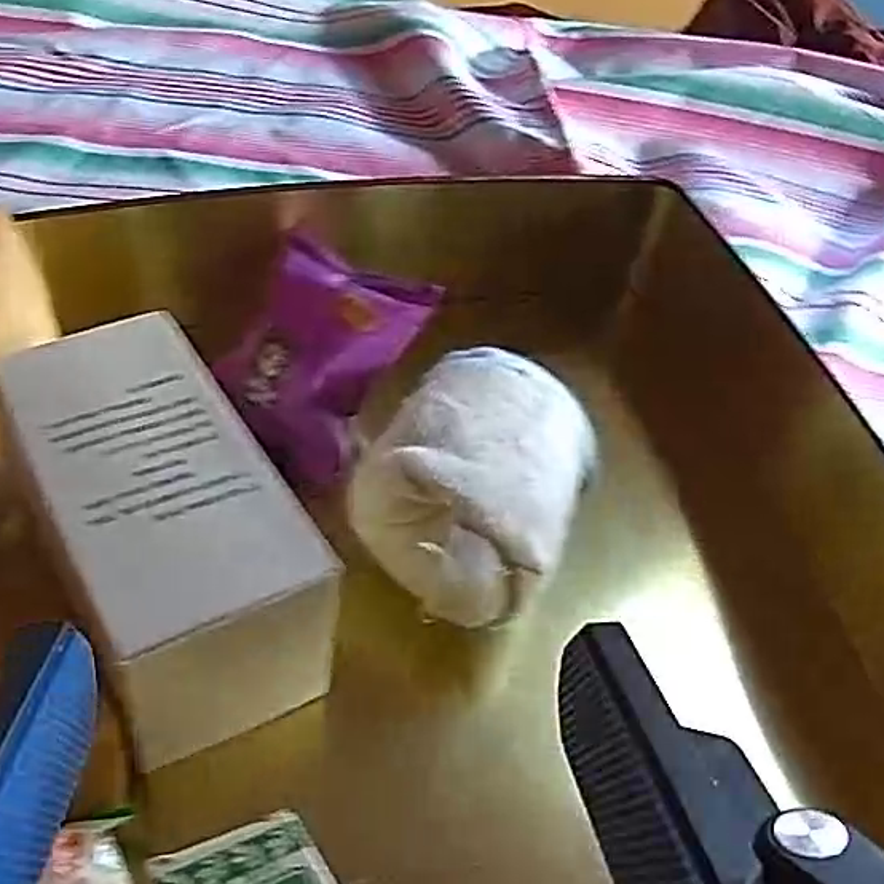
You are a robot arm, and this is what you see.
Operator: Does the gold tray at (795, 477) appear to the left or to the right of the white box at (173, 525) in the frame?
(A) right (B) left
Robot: A
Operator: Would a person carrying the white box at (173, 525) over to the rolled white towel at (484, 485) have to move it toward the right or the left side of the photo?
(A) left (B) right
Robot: B
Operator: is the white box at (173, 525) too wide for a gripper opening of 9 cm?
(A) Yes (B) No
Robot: B
